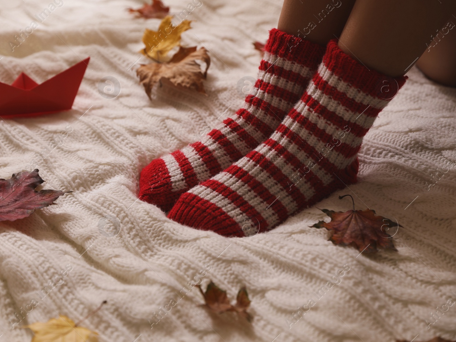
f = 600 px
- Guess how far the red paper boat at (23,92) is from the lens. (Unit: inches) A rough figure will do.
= 30
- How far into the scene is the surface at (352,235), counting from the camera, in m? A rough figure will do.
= 0.62
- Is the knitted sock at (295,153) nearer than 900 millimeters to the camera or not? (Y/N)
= Y
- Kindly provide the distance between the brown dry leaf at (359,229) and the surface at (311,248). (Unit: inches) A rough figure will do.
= 2
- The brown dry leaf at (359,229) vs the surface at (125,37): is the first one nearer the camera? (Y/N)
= Y
